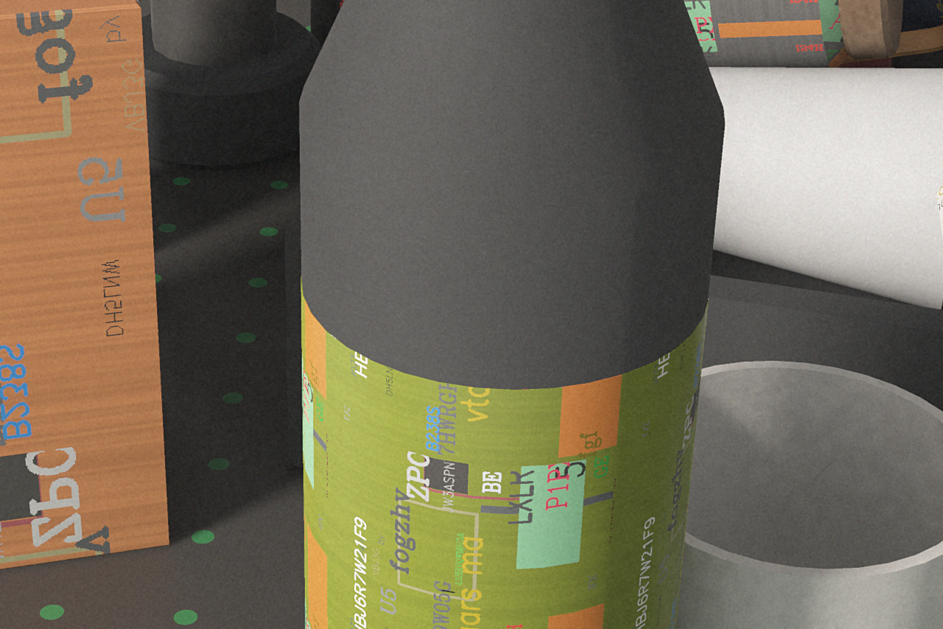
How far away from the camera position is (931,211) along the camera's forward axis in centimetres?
64.6

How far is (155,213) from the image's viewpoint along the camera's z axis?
0.739 metres

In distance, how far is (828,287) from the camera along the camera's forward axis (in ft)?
2.306

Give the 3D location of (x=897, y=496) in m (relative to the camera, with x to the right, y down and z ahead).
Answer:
(0.103, 0.044, 0.523)

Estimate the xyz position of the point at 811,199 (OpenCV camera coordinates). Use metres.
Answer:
(0.103, -0.035, 0.658)

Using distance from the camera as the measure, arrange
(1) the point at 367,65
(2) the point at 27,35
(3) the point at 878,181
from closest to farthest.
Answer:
(1) the point at 367,65, (2) the point at 27,35, (3) the point at 878,181

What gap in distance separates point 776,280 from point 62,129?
10.95 inches

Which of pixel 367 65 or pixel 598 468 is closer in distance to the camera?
pixel 367 65

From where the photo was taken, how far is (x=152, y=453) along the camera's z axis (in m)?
0.563

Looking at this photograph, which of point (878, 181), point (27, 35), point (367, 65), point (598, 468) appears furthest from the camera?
point (878, 181)

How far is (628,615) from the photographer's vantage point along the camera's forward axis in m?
0.411

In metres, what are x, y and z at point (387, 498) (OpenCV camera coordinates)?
(-0.015, 0.033, 0.393)

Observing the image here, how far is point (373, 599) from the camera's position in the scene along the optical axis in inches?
16.03

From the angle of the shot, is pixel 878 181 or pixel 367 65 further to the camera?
pixel 878 181

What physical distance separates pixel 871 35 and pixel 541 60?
1.129ft

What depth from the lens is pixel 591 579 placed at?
0.400 meters

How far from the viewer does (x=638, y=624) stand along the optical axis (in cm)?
41.5

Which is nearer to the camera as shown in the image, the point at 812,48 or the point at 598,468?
the point at 598,468

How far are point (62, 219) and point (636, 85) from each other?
8.09 inches

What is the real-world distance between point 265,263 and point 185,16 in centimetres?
10.0

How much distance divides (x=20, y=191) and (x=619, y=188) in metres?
0.204

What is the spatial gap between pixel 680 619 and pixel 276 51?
1.181 feet

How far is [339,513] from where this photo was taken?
15.95 inches
